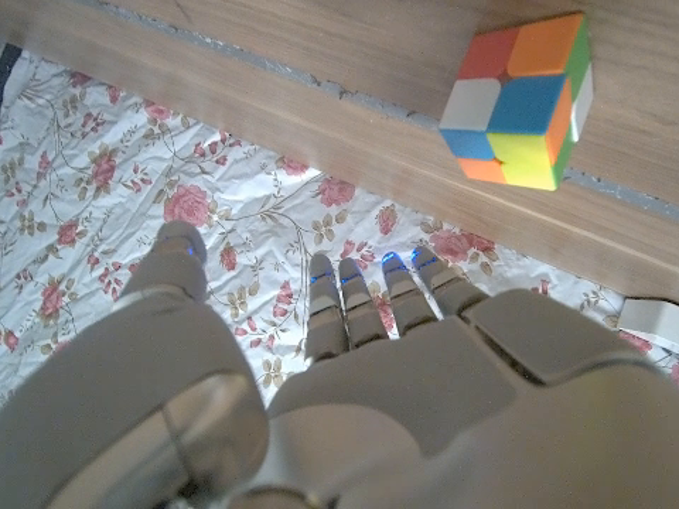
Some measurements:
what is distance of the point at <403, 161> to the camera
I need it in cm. 33.9cm
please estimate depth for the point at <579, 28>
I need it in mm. 122mm
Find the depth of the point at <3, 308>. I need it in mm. 644mm
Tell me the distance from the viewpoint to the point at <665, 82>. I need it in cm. 12.9cm
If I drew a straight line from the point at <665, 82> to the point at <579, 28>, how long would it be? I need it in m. 0.049m
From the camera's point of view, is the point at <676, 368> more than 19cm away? yes
